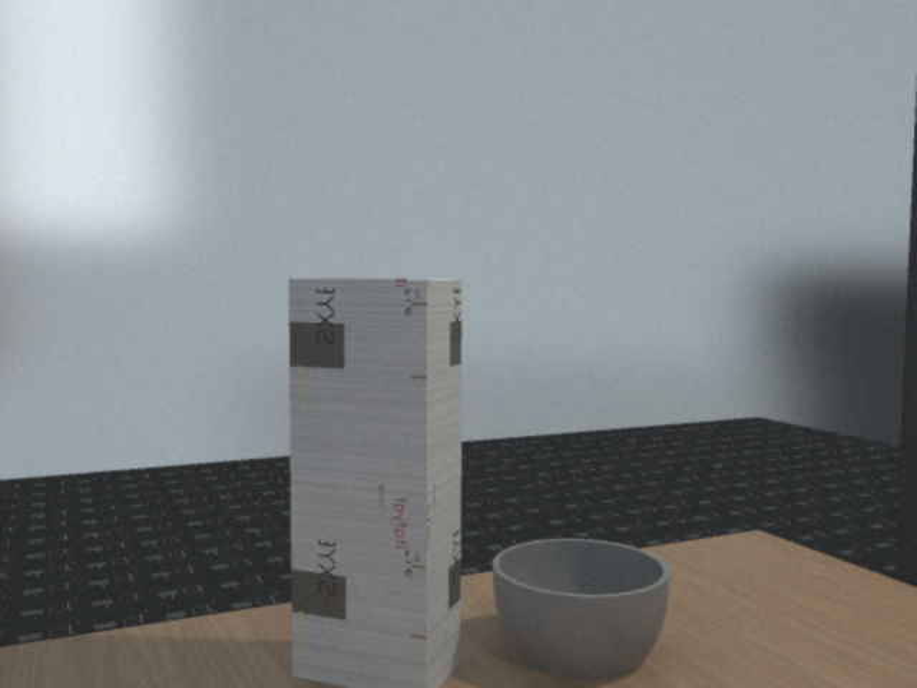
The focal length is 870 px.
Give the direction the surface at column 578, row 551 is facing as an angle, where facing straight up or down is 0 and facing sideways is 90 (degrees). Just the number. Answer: 89
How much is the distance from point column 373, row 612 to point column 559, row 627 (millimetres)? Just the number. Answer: 109
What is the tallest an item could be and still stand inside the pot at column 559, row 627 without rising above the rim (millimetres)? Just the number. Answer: 52
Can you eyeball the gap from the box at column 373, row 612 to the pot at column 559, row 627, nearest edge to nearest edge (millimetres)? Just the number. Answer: 23
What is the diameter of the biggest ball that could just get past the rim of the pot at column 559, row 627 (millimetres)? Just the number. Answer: 104
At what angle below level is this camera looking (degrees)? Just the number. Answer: 4
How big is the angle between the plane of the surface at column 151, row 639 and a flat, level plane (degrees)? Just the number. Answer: 0
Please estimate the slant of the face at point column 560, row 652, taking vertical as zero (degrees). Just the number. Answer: 19
